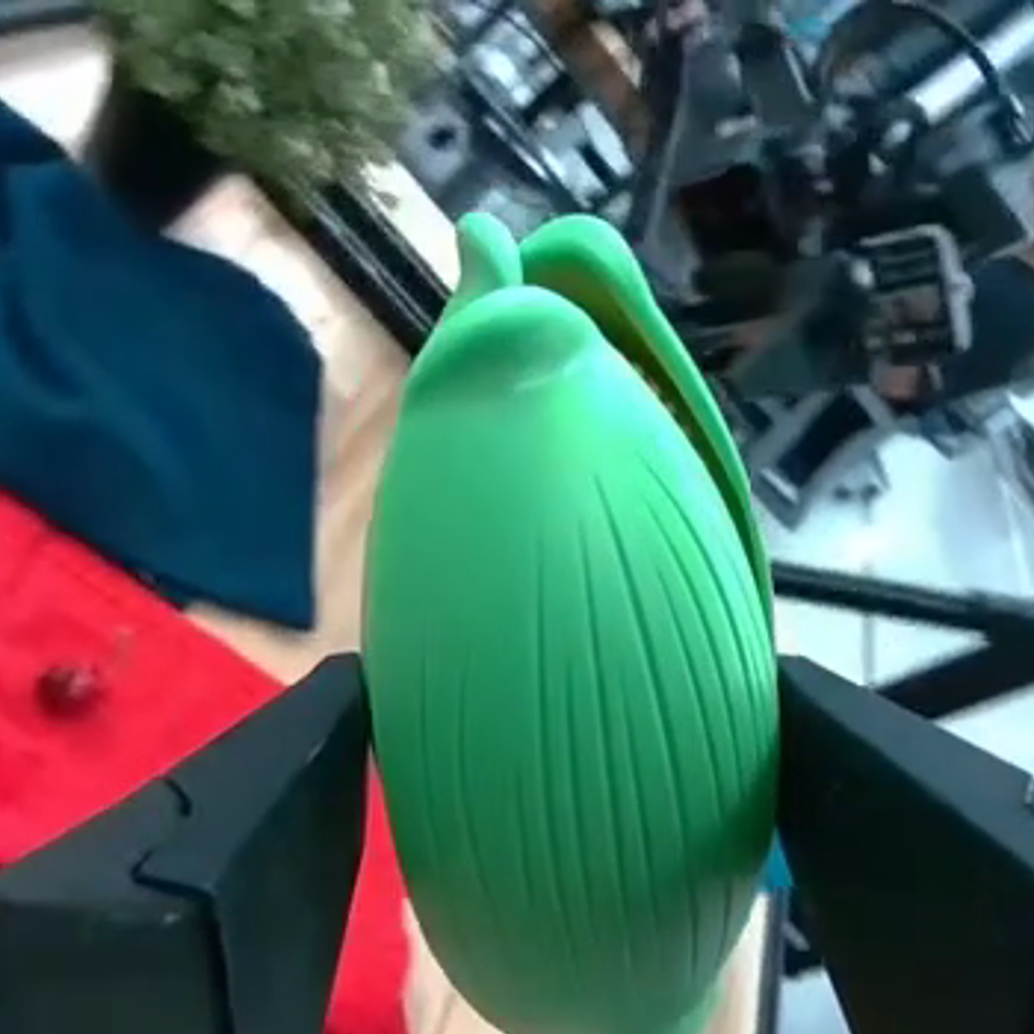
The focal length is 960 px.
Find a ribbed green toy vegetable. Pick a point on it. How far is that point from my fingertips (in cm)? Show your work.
Where the fingertips would meet: at (585, 707), depth ≈ 11.0 cm
Ribbed green toy vegetable: at (571, 633), depth ≈ 8.0 cm
Forward = object depth - fingertip depth = 8.0 - 11.0 = -3.0 cm
Right of the fingertips ≈ -0.4 cm
Down from the fingertips ≈ -1.1 cm
Total distance = sqrt(forward^2 + right^2 + down^2) = sqrt((-3.0)^2 + (-0.4)^2 + (-1.1)^2) = 3.2 cm
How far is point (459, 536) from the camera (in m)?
0.08
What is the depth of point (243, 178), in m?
0.64
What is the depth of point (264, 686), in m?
0.46
